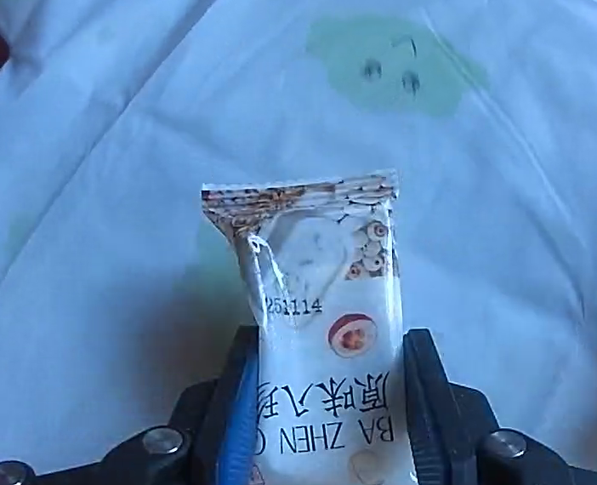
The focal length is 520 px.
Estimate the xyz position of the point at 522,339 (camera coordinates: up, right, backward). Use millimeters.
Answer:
(-29, 64, -139)

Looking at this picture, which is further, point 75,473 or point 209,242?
point 209,242

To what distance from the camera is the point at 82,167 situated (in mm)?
174

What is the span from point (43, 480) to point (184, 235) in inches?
3.80

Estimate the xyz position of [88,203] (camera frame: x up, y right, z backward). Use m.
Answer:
(0.012, -0.072, -0.168)

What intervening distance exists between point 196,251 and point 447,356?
81mm

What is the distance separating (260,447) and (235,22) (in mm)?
155

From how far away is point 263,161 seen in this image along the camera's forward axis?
0.169 metres

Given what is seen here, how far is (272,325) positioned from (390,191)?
4.5 cm

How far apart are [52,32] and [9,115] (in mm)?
44

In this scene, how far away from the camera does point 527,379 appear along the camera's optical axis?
0.135 m

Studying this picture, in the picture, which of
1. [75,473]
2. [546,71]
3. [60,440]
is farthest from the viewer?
[546,71]

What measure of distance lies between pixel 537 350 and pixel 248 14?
16.1 centimetres

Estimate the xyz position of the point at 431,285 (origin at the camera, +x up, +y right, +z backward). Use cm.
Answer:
(-1.3, 3.9, -14.9)

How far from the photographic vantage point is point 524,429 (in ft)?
0.425

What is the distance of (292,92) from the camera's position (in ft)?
0.584

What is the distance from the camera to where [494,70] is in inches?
6.85

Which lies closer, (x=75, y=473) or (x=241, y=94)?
(x=75, y=473)

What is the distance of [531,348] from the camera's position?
138mm

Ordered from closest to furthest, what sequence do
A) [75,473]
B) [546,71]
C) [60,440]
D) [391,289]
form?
[75,473] < [391,289] < [60,440] < [546,71]

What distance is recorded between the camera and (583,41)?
17.5cm

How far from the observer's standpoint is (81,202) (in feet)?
0.552
